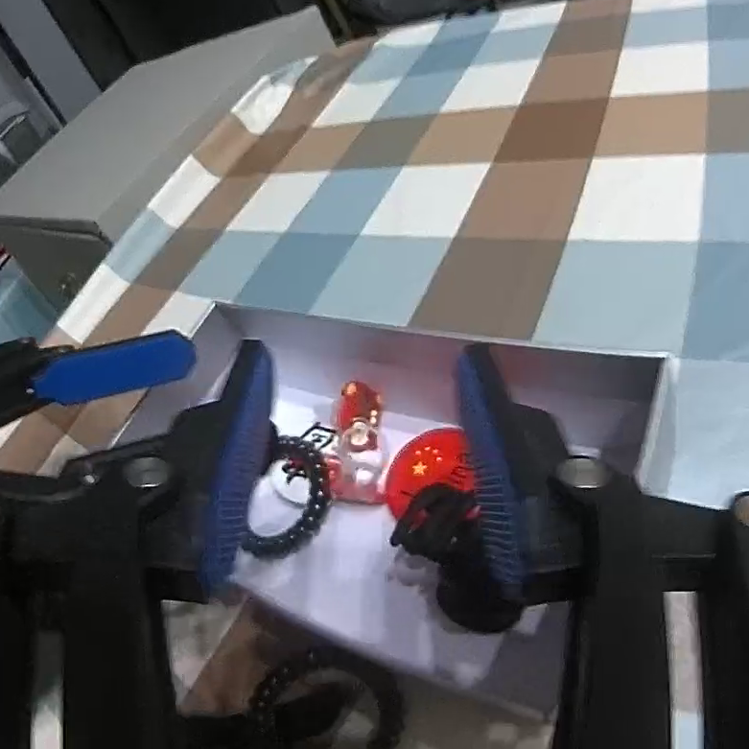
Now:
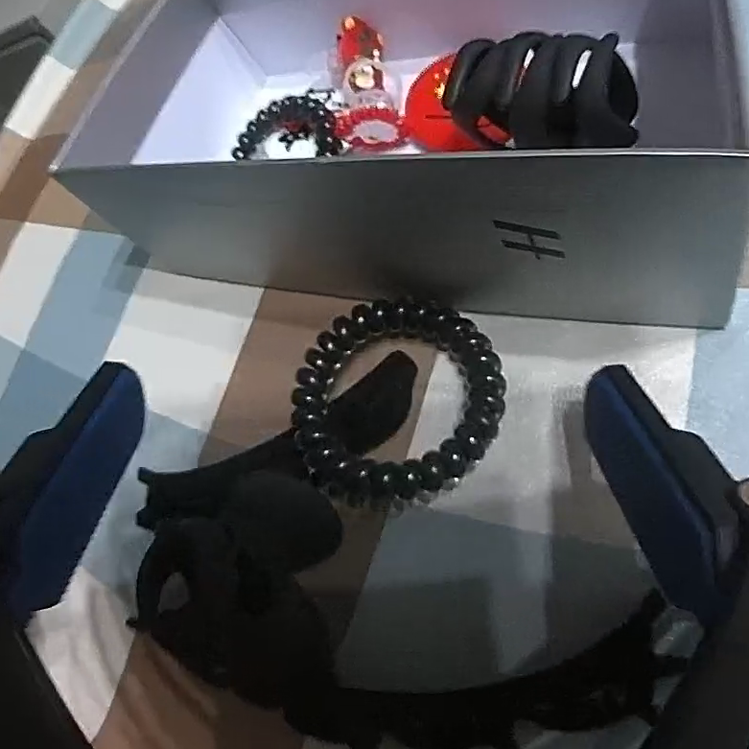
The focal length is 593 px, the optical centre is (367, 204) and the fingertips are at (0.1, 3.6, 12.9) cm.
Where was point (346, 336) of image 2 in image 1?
[298, 667]
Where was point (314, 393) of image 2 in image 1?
[263, 706]
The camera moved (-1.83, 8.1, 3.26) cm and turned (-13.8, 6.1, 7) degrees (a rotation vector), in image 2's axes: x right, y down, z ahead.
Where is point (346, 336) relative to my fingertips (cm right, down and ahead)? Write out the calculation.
Match in image 1: (298, 667)
Lens distortion: too large to triangulate
Estimated depth: about 14.6 cm
Right of the camera = (x - centre x) * depth / focal length = (346 - 367) * 14.6 / 593 = -0.5 cm
Down from the camera = (y - centre y) * depth / focal length = (336 - 204) * 14.6 / 593 = 3.2 cm
Offset = (right, down, depth) - fingertips = (-0.5, 3.2, 14.6) - (0.1, 3.6, 12.9) = (-0.6, -0.4, 1.7) cm
Between the fingers? no
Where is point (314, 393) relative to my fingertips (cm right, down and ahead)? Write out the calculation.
Match in image 1: (263, 706)
Lens distortion: too large to triangulate
Estimated depth: about 13.7 cm
Right of the camera: about -1.3 cm
Down from the camera: about 4.5 cm
Offset = (right, down, depth) - fingertips = (-1.3, 4.5, 13.7) - (0.1, 3.6, 12.9) = (-1.4, 0.9, 0.8) cm
Between the fingers? maybe
